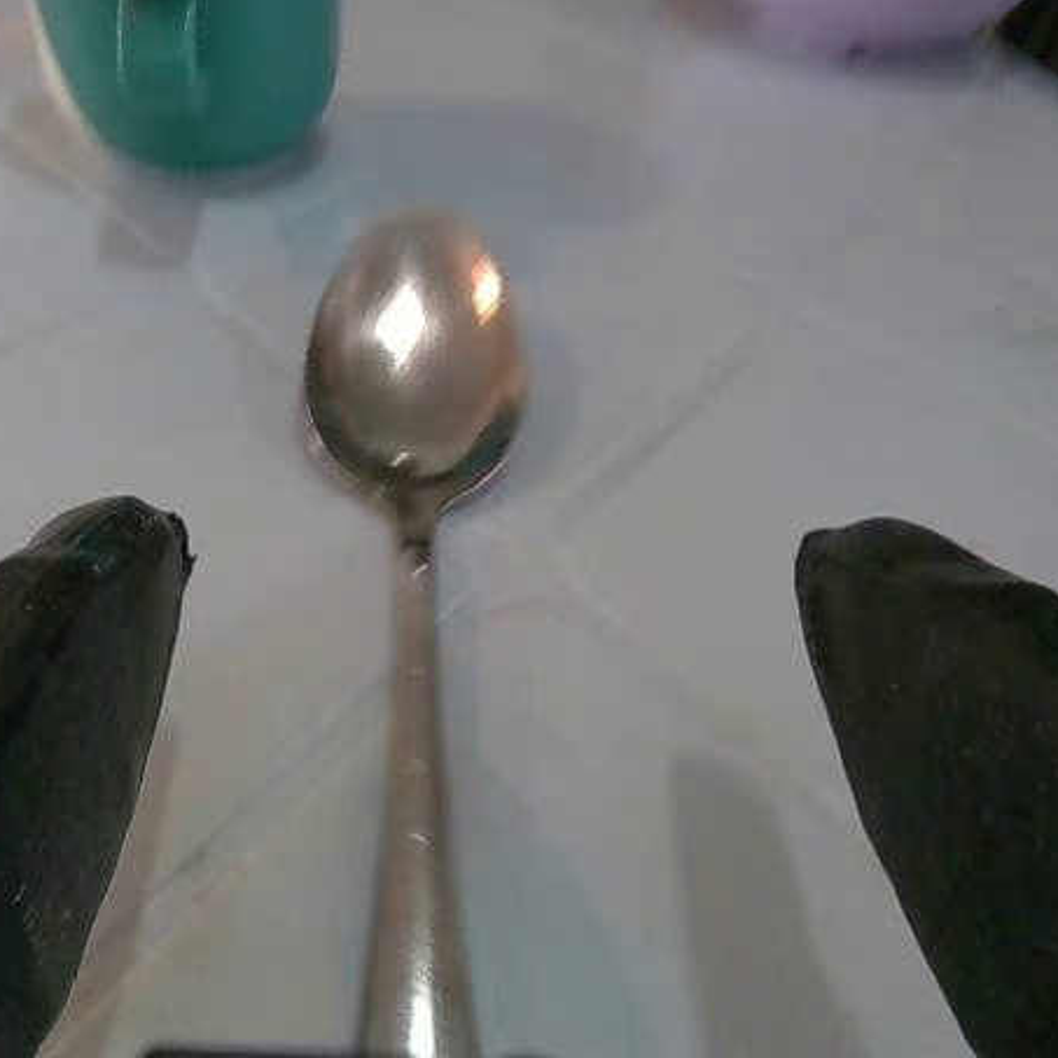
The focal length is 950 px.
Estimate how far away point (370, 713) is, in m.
0.14
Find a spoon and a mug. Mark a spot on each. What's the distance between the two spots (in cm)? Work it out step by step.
Spoon: at (414, 370), depth: about 16.6 cm
Mug: at (192, 47), depth: about 19.4 cm
Difference in the image plane: about 8.3 cm
Depth difference = 19.4 - 16.6 = 2.8 cm
Distance = sqrt(difference in the image plane^2 + depth difference^2) = sqrt(8.3^2 + 2.8^2) = 8.8 cm
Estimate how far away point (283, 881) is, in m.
0.12
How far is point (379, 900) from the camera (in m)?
0.12
